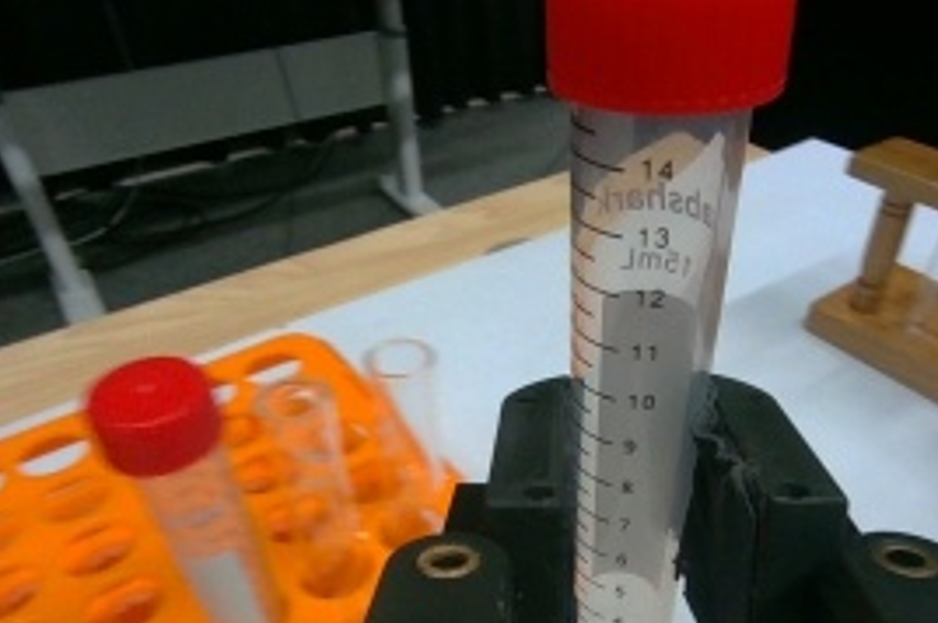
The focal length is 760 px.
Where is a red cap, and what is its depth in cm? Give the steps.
Pixel: (677, 57)
Endpoints: (551, 56), (789, 56)
Size in the image = 789 − 551 = 238 px
True size ≈ 1.8 cm
Depth = focal length × true size ÷ size in the image = 760 × 1.8 ÷ 238 = 5.7 cm
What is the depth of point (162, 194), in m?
1.858
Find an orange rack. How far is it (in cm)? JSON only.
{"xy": [5, 593], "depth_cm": 18.5}
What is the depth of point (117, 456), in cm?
12.5
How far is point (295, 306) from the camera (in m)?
0.406
